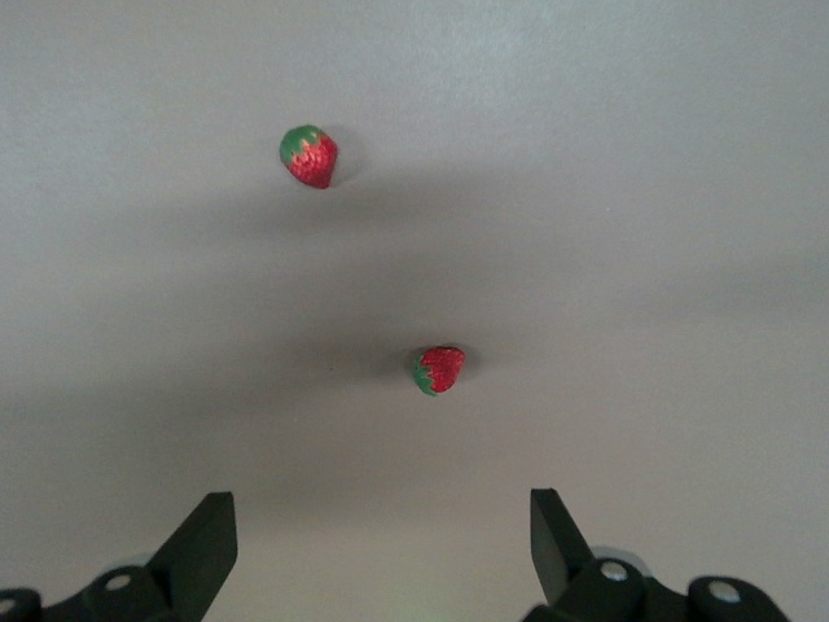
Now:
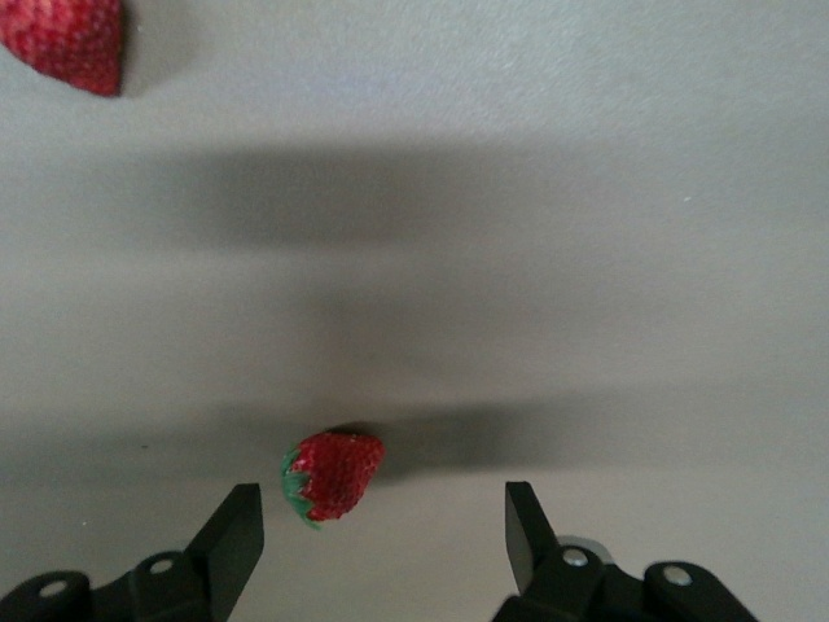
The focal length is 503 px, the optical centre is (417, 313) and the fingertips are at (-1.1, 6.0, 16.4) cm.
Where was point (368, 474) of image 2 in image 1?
[459, 367]
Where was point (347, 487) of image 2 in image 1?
[449, 373]
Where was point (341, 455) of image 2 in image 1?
[444, 357]
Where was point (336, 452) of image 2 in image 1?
[441, 356]
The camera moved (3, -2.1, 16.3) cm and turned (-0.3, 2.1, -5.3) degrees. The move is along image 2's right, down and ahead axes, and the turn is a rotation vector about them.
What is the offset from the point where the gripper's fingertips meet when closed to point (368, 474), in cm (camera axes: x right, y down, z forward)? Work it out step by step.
Same point in image 1: (459, 367)
Lens distortion: small
Without the rotation = (459, 367) rotated by (0.3, -2.1, 5.3) degrees = (435, 367)
Parallax in y = 367 − 474 = -107 px
Pixels from centre = 367 − 313 = 54 px
Depth = (focal length × move down − pixels from centre × move ahead) ÷ parallax = (503 × (-2.1) − 54 × 16.3) ÷ (-107) = (-1056.3 − 880.2) ÷ (-107) = -1936.5 ÷ (-107) = 18.1 cm
Right of the camera = (x − centre x) × depth ÷ focal length = (368 − 417) × 18.1 ÷ 503 = -1.8 cm
Down from the camera = (y − centre y) × depth ÷ focal length = (474 − 313) × 18.1 ÷ 503 = 5.8 cm
From the fingertips = (right, down, depth) − fingertips = (-1.8, 5.8, 18.1) − (-1.1, 6.0, 16.4) = (-0.7, -0.2, 1.7) cm
Between the fingers? no
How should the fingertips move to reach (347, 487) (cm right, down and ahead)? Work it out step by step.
Same point in image 1: (449, 373)
Lens distortion: small
Without the rotation = (449, 373) rotated by (0.3, -2.1, 5.3) degrees = (425, 372)
Parallax in y = 372 − 487 = -115 px
Pixels from centre = 372 − 313 = 59 px
Depth = (focal length × move down − pixels from centre × move ahead) ÷ parallax = (503 × (-2.1) − 59 × 16.3) ÷ (-115) = (-1056.3 − 961.7) ÷ (-115) = -2018 ÷ (-115) = 17.5 cm
Right of the camera = (x − centre x) × depth ÷ focal length = (347 − 417) × 17.5 ÷ 503 = -2.4 cm
Down from the camera = (y − centre y) × depth ÷ focal length = (487 − 313) × 17.5 ÷ 503 = 6.1 cm
From the fingertips = (right, down, depth) − fingertips = (-2.4, 6.1, 17.5) − (-1.1, 6.0, 16.4) = (-1.3, 0.1, 1.1) cm
Between the fingers? maybe
